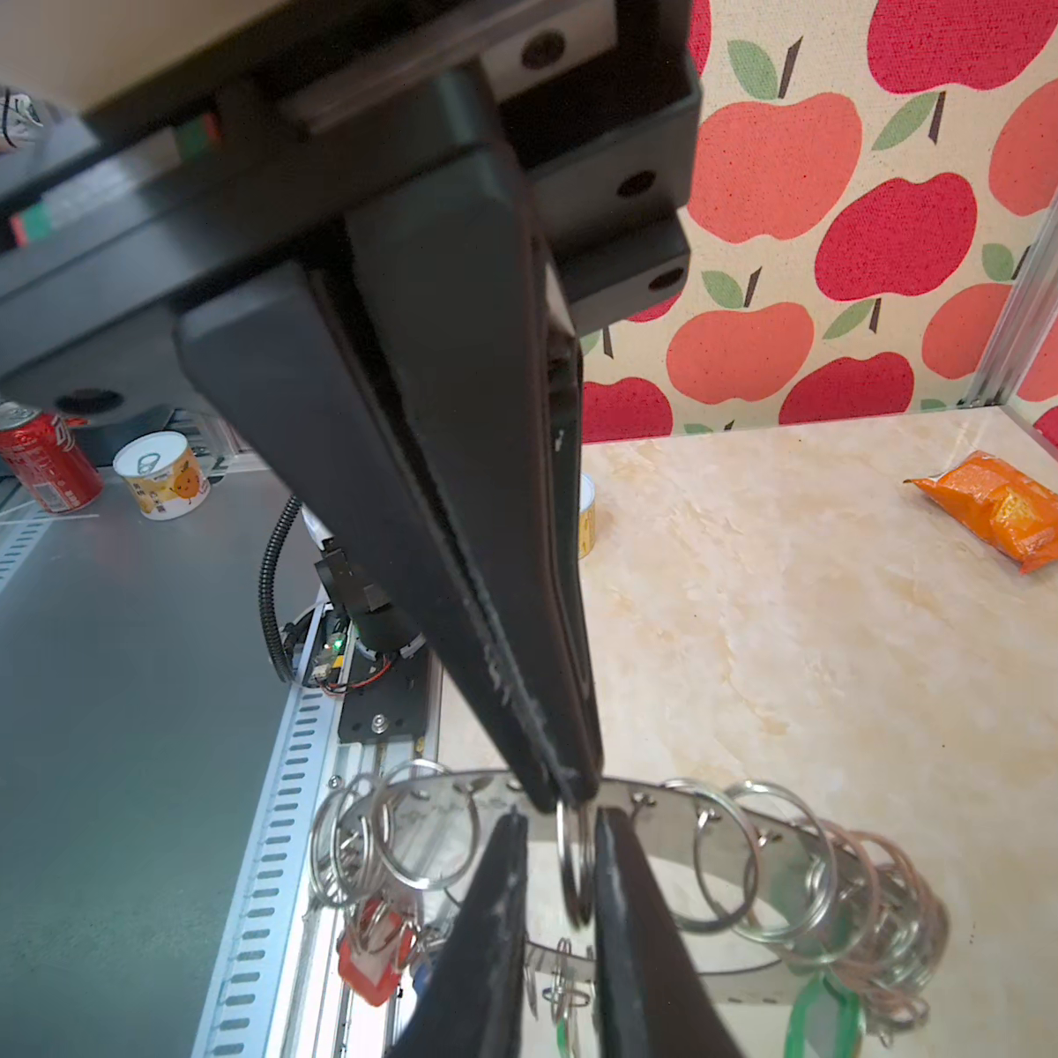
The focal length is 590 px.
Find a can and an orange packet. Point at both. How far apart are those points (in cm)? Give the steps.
Can: at (29, 435), depth ≈ 62.8 cm
Orange packet: at (1022, 519), depth ≈ 56.4 cm
Offset across the image ≈ 100.6 cm
Depth offset = 62.8 - 56.4 = 6.4 cm
Distance = √(offset across the image² + depth offset²) = √(100.6² + 6.4²) = 100.8 cm
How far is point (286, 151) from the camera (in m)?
0.067
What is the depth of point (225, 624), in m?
0.571
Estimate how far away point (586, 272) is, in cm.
11.3
